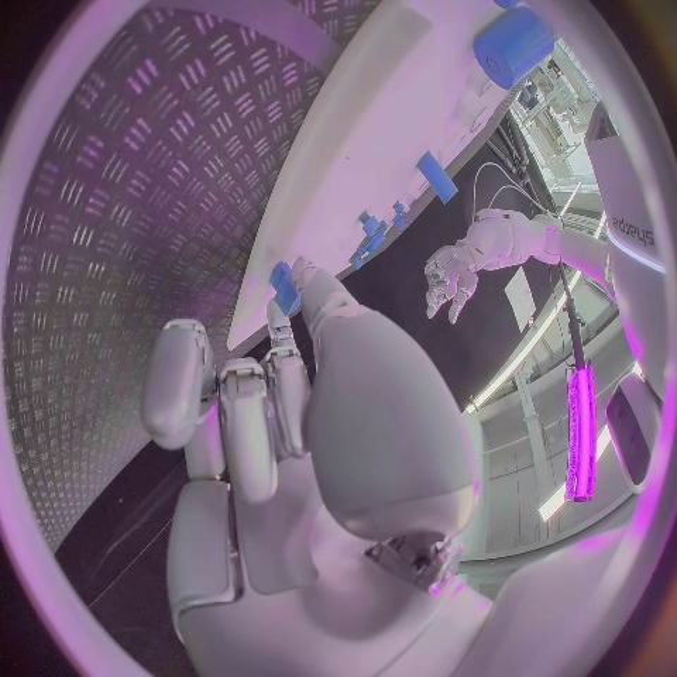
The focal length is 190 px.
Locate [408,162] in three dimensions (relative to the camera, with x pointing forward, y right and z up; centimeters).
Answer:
(11.2, 5.6, 10.5)

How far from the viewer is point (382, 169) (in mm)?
95

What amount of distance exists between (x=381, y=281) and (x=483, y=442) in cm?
286.5

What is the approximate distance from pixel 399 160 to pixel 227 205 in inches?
4.19

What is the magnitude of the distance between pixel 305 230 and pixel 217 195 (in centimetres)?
4.7

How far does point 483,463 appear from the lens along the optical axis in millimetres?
1983

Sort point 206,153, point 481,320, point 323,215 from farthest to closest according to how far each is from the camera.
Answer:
point 481,320
point 323,215
point 206,153

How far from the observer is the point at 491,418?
2338 mm

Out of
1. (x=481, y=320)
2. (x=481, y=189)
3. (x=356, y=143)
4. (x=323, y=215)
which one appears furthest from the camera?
(x=481, y=320)

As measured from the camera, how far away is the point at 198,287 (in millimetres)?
81

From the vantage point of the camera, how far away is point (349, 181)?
8.1 cm

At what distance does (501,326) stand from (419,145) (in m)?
1.351

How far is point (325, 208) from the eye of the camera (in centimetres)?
8.7

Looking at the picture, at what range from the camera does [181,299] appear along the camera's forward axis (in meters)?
0.075

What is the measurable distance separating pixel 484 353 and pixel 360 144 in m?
1.388

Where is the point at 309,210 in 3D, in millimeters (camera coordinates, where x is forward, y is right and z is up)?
(78, -10, 46)

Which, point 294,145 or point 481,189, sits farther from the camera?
point 481,189

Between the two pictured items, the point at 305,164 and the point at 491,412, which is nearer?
the point at 305,164

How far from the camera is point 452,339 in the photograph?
1015 mm

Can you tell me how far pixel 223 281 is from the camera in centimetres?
9.6

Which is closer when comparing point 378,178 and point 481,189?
point 378,178

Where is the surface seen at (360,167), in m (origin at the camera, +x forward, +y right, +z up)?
(0.077, 0.013, 0.066)
